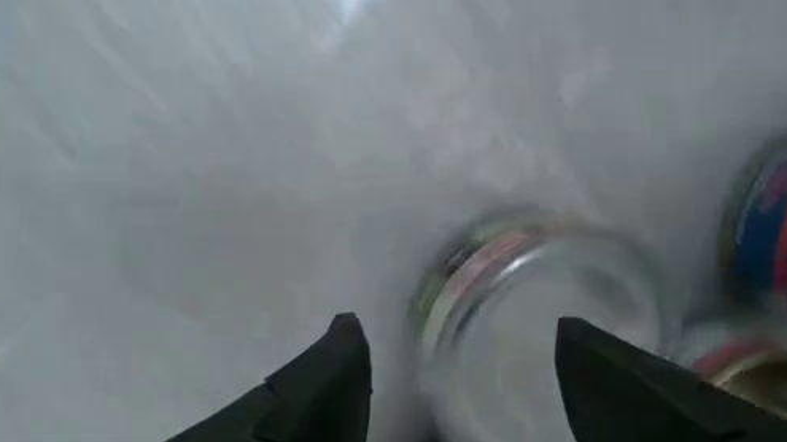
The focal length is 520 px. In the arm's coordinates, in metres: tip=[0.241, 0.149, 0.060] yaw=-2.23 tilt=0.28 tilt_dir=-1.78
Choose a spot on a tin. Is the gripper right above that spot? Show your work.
Tin: at (504, 439)
Spot straight below the gripper: (400, 262)
Gap right in the image ≈ 0.028 m
Gap up in the image ≈ -0.052 m
Image right, in the arm's axes = (cos(yaw), sin(yaw)) = (cos(-2.23), sin(-2.23)) = (-0.612, -0.790)
Image up, in the arm's axes = (-sin(yaw), cos(yaw)) = (0.790, -0.612)
Move = gap right × image right + gap up × image up = 0.028 × (-0.612, -0.790) + (-0.052) × (0.790, -0.612) = (-0.058, 0.010) m
New position = tip + move = (0.241, 0.149) + (-0.058, 0.010) = (0.183, 0.159) m
Length of the move = √((-0.058)² + 0.010²) = 0.059 m
Lined up (within 0.02 m)? 0.059 ≥ 0.02, so no
